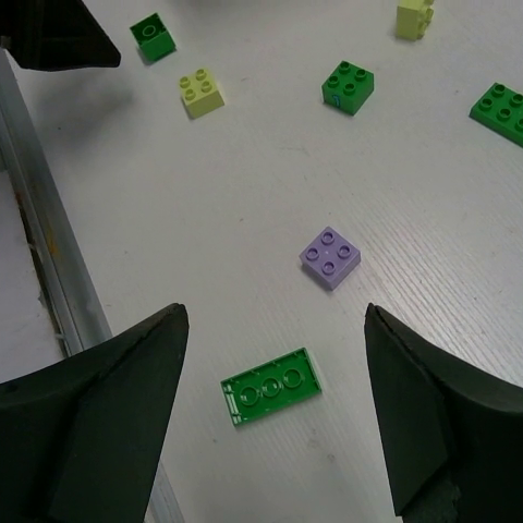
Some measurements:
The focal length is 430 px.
Comparing the long green lego seen at (282,381) with the dark green lego seen at (522,120), the object closer to the gripper's fingertips is the long green lego.
To reach the lavender brick seen at (330,256), the dark green lego seen at (522,120) would have to move horizontally in the image, toward the left.
The vertical direction in the picture that takes the lavender brick seen at (330,256) to the dark green lego seen at (522,120) is up.
